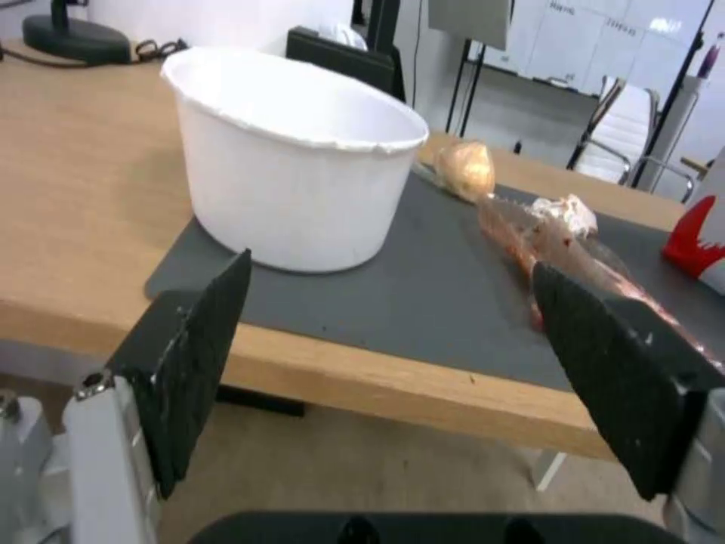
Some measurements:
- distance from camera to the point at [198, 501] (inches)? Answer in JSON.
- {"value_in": 38}
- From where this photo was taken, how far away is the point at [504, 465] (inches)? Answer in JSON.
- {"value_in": 49}
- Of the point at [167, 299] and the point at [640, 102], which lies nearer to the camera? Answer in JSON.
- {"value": "point at [167, 299]"}
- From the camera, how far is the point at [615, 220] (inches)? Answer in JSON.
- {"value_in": 25}
